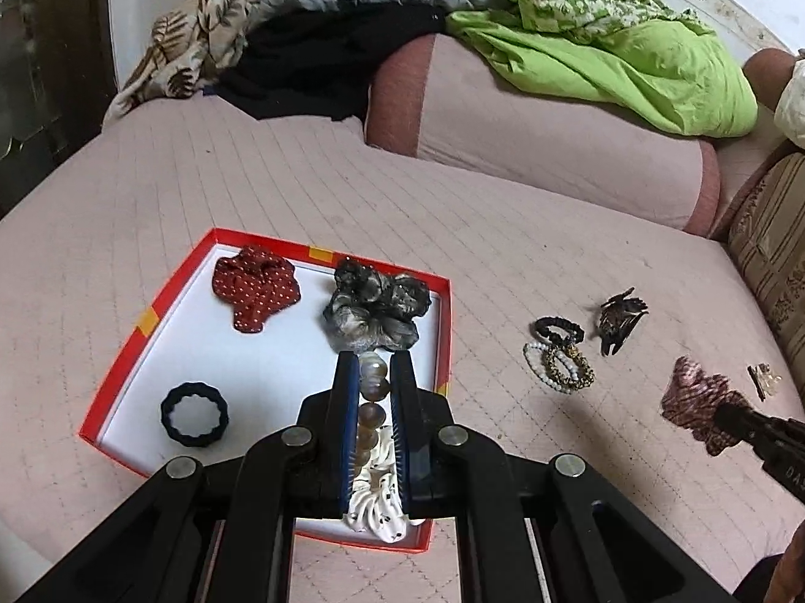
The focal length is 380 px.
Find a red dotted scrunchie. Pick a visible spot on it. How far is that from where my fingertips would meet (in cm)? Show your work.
Where the fingertips would meet: at (375, 363), depth ≈ 13.1 cm
Red dotted scrunchie: at (256, 288), depth ≈ 32.7 cm
Forward = object depth − fingertip depth = 32.7 − 13.1 = 19.6 cm
Right of the fingertips ≈ -10.7 cm
Down from the fingertips ≈ -1.4 cm
Total distance = √(forward² + right² + down²) = √(19.6² + (-10.7)² + (-1.4)²) = 22.4 cm
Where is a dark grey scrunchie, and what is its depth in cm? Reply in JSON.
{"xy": [375, 312], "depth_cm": 32.0}
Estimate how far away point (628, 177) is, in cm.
59.9
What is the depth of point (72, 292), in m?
0.324
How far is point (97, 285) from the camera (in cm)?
33.9
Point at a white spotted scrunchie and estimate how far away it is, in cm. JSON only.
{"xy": [378, 505], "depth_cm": 20.4}
